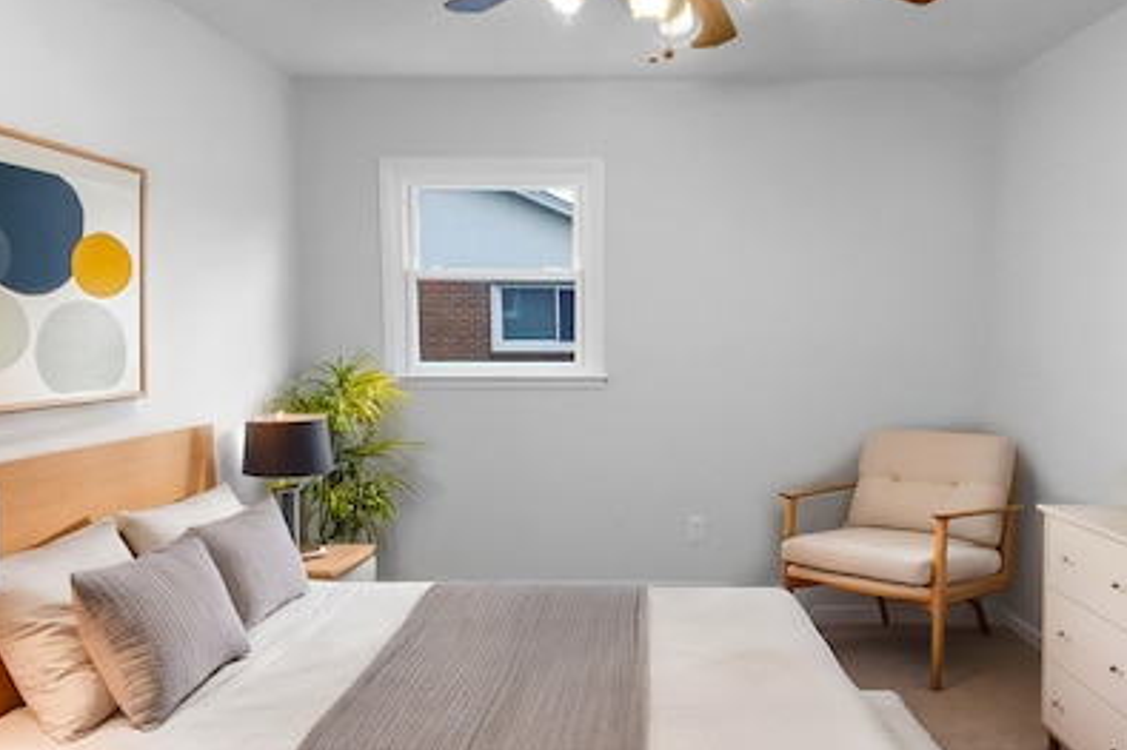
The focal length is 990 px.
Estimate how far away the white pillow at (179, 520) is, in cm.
301.8
